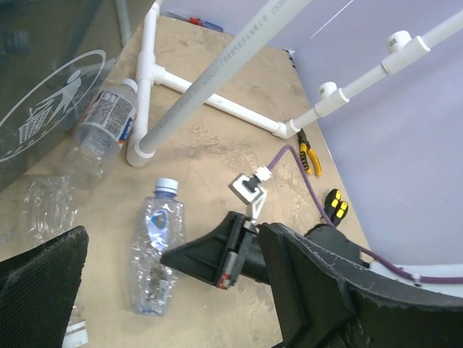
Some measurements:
Should the white cap seen at 167,185 go left or right, in this view, to end up in line with the gripper?
Answer:
right
Judging by the camera view, is the blue-capped bottle seen at 160,228 within 650 millimeters of the gripper's fingertips, straight-line? Answer yes or no.
Answer:
yes
Would moving the gripper ahead by 290 millimeters leave its fingertips short of the white cap seen at 167,185? Answer yes or no.
Answer:
no
